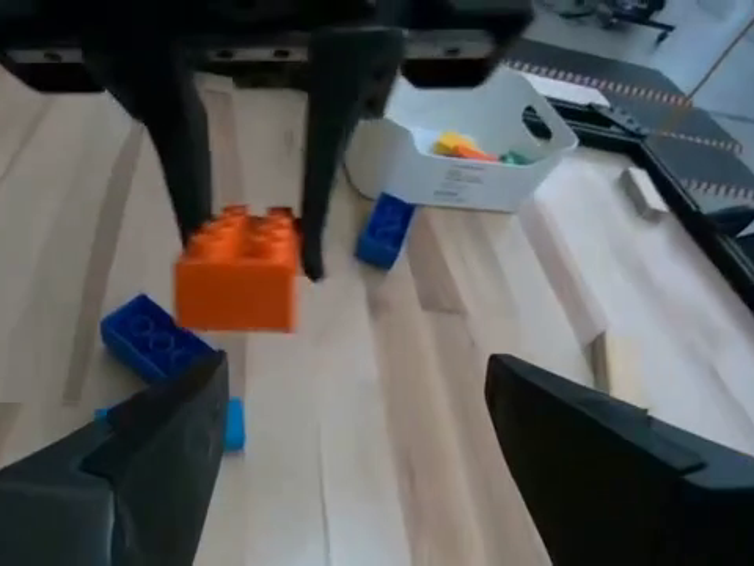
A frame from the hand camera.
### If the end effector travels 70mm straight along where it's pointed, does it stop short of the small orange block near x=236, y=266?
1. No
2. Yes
1.

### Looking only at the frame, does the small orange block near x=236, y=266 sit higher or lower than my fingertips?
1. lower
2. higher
2.

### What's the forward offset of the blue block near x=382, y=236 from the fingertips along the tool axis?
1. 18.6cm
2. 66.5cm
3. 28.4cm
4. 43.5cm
3.

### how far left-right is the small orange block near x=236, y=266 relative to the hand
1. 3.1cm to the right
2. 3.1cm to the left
2.

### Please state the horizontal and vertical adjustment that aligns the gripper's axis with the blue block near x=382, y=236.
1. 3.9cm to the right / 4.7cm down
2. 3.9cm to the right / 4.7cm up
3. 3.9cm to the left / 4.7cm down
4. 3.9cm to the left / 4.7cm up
1.

